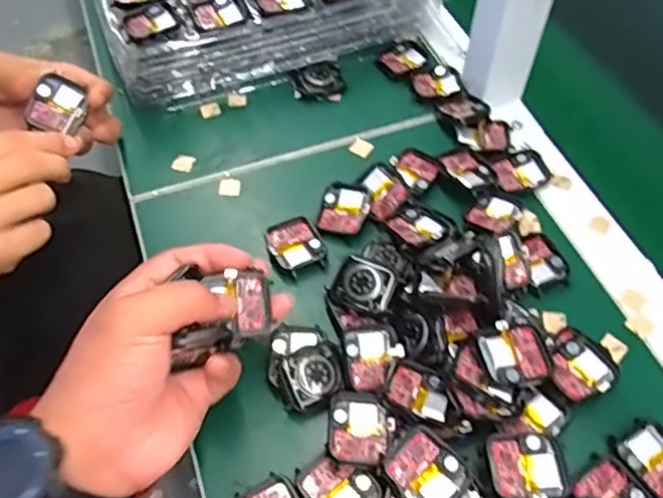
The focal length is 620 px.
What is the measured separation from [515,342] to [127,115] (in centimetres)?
37.7

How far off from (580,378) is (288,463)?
186 millimetres

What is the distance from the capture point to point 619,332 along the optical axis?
1.376ft

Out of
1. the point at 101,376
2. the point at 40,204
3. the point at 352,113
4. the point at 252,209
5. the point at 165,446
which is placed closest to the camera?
the point at 101,376

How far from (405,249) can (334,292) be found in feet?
0.195

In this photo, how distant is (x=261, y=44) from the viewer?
52.7cm

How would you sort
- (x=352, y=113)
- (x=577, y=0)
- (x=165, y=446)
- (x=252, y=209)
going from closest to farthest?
1. (x=165, y=446)
2. (x=252, y=209)
3. (x=352, y=113)
4. (x=577, y=0)

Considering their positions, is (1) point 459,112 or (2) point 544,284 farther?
(1) point 459,112

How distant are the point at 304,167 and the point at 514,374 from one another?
242 mm

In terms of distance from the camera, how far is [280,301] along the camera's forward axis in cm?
38.2

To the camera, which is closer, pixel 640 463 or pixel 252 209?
pixel 640 463

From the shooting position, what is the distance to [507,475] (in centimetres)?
34.1

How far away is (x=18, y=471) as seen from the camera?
272mm

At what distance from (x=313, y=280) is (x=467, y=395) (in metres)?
0.138

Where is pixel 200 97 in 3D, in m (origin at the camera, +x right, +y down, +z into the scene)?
(-0.115, -0.133, 0.547)

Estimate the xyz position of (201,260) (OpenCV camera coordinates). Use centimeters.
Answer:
(-7.6, 0.7, 36.3)

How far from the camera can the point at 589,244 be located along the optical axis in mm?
461

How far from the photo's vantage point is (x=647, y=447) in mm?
367

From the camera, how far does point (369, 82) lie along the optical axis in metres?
0.564

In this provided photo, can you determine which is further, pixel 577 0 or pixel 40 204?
pixel 577 0

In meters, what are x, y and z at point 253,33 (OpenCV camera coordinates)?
(-0.065, -0.180, 0.519)

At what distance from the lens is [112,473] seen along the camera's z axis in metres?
0.298

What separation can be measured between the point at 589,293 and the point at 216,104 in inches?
13.51
